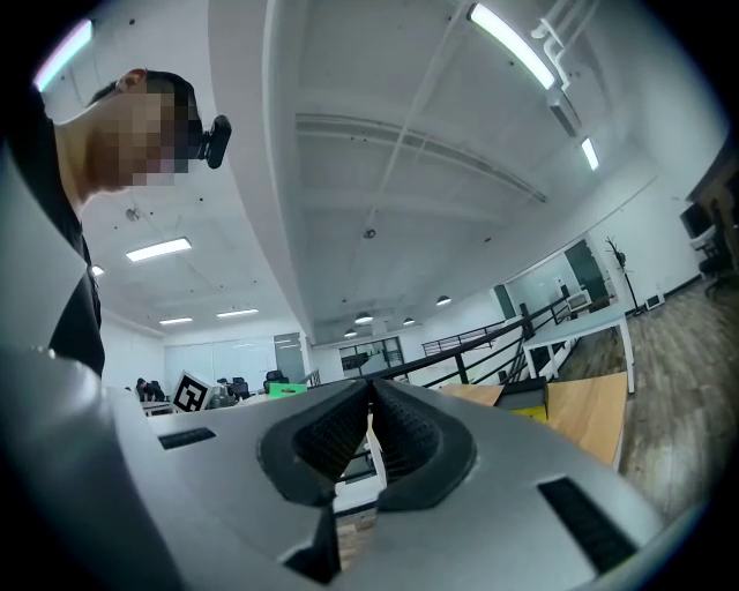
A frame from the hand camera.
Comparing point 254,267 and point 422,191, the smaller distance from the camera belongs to point 422,191.
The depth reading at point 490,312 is 5.57 meters.
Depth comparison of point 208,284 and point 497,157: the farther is point 208,284.
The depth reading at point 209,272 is 3.45 meters.
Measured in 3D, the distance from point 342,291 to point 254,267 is 2.76 meters.
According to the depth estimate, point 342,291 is 5.72 meters from the camera.
